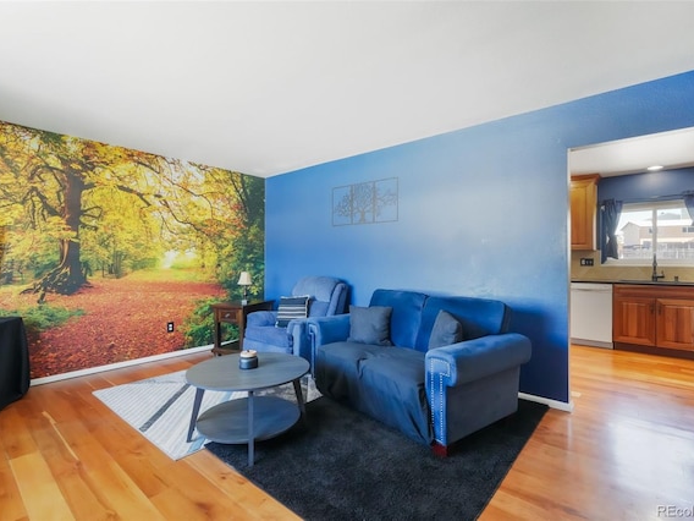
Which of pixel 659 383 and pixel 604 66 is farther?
pixel 659 383

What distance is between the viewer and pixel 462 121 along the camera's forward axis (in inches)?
123

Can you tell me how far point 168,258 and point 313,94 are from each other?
9.15 ft

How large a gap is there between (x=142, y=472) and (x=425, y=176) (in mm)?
3231

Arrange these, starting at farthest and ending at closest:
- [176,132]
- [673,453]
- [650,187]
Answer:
[650,187], [176,132], [673,453]

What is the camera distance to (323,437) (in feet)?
7.53

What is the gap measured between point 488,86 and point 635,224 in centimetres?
394

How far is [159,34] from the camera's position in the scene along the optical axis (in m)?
1.90

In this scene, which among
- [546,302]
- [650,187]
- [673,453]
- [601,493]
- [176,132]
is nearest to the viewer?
[601,493]

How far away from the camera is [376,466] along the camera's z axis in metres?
1.97

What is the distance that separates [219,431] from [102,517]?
2.27 ft

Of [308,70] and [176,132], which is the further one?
[176,132]

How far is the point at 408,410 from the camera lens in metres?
2.20

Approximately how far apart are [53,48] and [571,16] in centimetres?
287

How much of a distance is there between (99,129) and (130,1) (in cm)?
206

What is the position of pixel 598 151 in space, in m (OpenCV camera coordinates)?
(2.63, -1.15, 3.64)

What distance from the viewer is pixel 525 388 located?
295 centimetres

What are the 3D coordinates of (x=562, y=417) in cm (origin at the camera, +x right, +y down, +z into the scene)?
(162, 118, 261)

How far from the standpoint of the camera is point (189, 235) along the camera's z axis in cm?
440

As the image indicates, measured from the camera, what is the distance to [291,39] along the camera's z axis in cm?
195

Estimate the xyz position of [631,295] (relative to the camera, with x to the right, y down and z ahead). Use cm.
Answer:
(355, 43, 435)

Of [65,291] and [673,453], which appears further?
[65,291]

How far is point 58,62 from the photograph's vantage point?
7.10 feet
